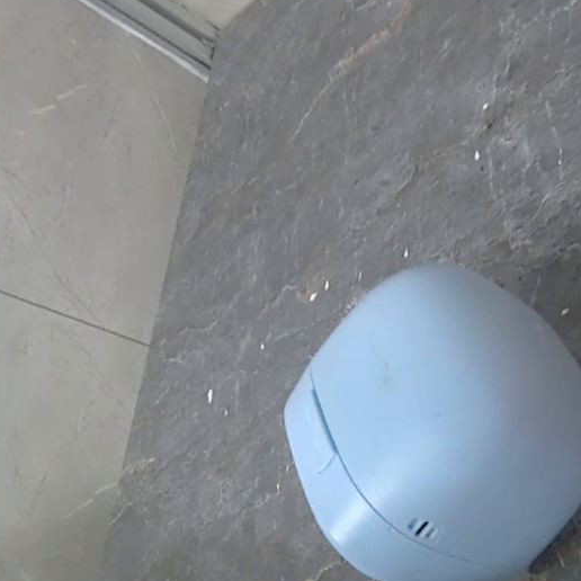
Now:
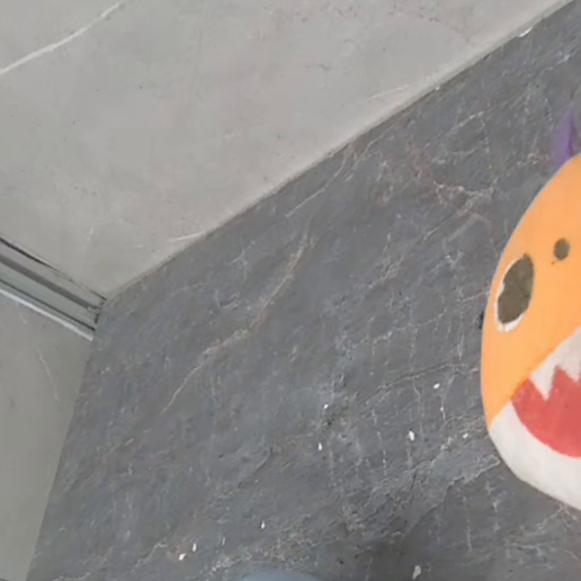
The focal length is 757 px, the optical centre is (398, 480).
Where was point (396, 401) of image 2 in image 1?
[577, 88]
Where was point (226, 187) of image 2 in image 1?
out of view
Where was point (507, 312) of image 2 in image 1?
out of view
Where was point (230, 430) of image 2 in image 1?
[366, 153]
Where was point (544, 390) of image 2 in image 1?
out of view
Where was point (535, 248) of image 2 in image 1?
out of view
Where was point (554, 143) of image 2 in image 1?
out of view
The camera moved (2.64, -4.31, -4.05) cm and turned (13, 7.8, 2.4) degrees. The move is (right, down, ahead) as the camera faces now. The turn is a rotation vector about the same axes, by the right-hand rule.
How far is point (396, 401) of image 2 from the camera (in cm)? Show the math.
In image 1: (577, 88)
Lens distortion: small, but non-square pixels can throw off triangulation
Depth by eye ~ 40.5 cm
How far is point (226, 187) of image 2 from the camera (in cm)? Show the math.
In image 1: out of view, so can't triangulate
Depth by eye ~ 62.3 cm
